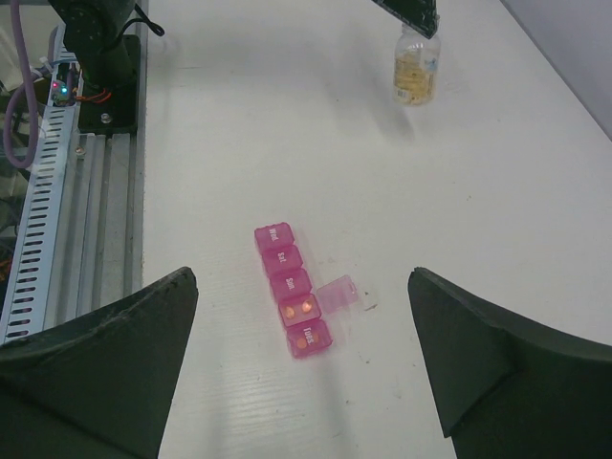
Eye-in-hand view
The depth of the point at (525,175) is 524 mm.
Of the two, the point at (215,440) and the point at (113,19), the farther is the point at (113,19).
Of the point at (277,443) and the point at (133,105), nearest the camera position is the point at (277,443).
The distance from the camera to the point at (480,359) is 90 mm.
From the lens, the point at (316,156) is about 494 mm away.
